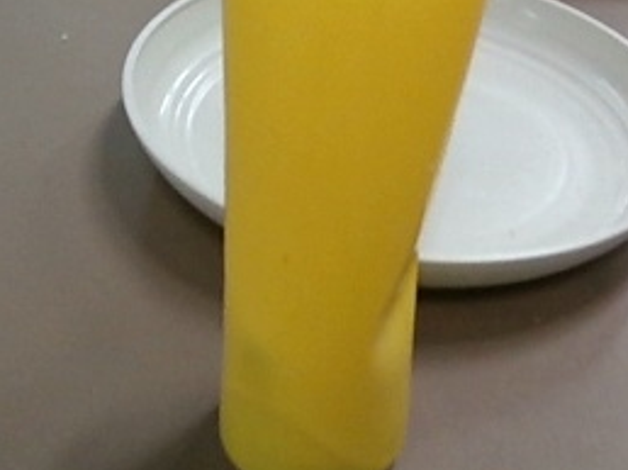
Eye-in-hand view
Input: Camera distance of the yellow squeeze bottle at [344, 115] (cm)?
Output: 15.2
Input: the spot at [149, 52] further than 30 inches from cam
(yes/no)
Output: no
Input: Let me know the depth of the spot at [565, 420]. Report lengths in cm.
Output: 24.7
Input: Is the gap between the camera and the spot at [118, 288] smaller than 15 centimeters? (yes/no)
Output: no
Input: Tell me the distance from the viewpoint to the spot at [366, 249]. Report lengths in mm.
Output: 171
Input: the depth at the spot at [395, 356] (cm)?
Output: 20.1
